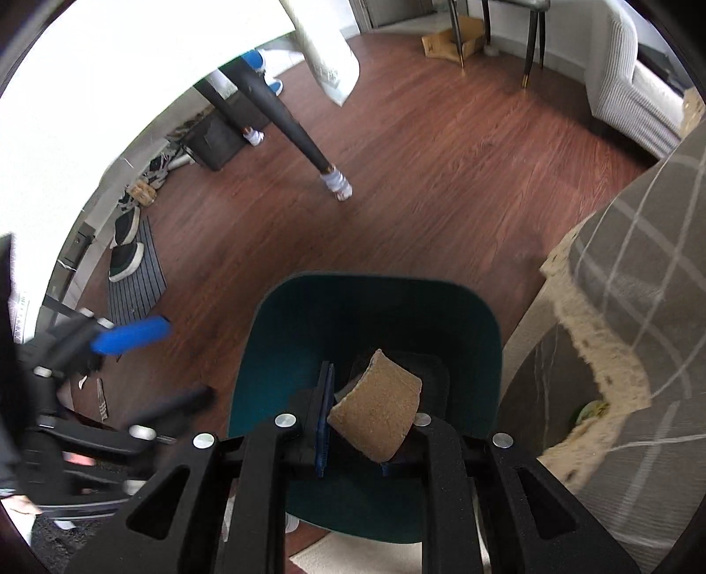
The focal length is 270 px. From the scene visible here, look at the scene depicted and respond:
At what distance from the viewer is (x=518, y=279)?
0.46 metres

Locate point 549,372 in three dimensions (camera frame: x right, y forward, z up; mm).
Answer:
(263, 282, -99)

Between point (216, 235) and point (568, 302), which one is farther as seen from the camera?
point (216, 235)

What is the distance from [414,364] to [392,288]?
254 millimetres

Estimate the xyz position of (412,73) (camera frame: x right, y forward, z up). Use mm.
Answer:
(253, 828, 946)

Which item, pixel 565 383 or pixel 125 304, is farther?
pixel 125 304

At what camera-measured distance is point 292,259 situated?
616 mm

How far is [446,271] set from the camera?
51.0cm

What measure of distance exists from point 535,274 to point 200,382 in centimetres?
79.8

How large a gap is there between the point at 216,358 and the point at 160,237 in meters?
0.62

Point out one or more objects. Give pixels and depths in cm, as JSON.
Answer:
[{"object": "teal bin", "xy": [274, 353], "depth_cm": 28.0}]

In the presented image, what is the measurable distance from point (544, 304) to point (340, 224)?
467 mm

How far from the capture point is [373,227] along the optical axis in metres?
0.59

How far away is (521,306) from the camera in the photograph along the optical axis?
0.45 m

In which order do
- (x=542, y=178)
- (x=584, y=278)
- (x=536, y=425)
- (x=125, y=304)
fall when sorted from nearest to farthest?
1. (x=584, y=278)
2. (x=536, y=425)
3. (x=542, y=178)
4. (x=125, y=304)

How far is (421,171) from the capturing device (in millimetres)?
614

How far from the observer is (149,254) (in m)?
0.83

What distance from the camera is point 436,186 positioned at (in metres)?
0.59
